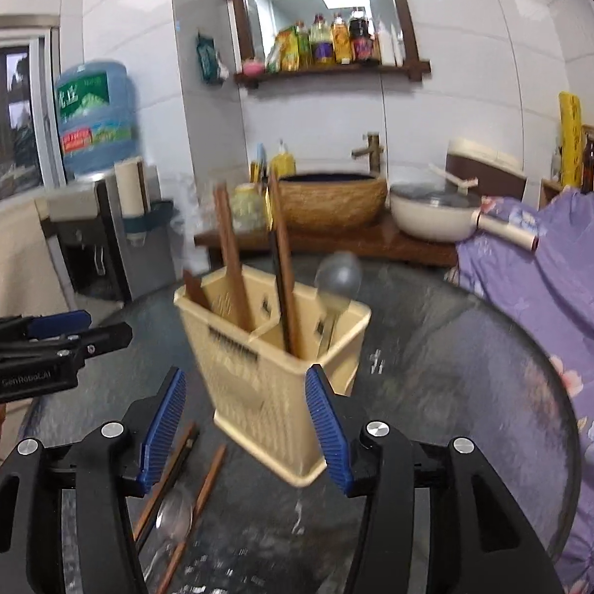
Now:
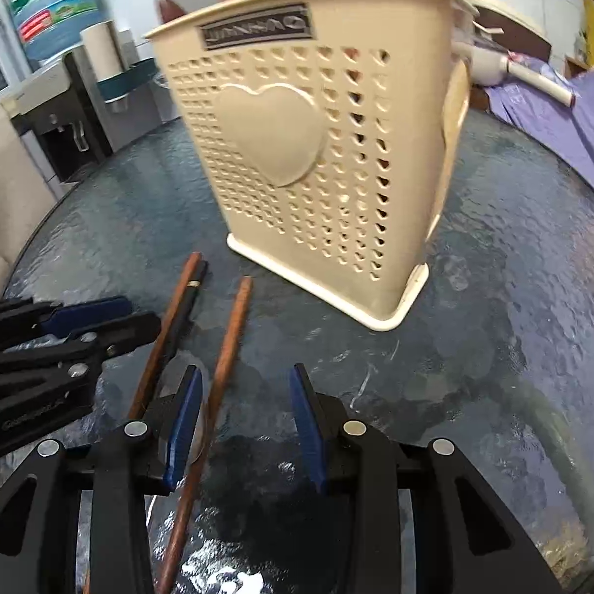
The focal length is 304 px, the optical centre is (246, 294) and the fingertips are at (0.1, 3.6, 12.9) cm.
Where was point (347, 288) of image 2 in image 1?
[280, 461]
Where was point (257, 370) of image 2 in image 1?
[226, 500]
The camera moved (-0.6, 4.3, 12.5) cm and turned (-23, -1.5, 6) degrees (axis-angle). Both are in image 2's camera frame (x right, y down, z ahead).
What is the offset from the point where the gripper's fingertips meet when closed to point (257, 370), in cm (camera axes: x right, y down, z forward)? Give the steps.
In image 1: (226, 500)
Lens distortion: too large to triangulate
Depth ≈ 15.8 cm
Right of the camera ≈ 0.6 cm
Down from the camera ≈ 4.1 cm
From the fingertips = (right, down, depth) − fingertips = (0.6, 4.1, 15.8) − (0.1, 3.6, 12.9) = (0.5, 0.5, 2.9) cm
Between the fingers? no
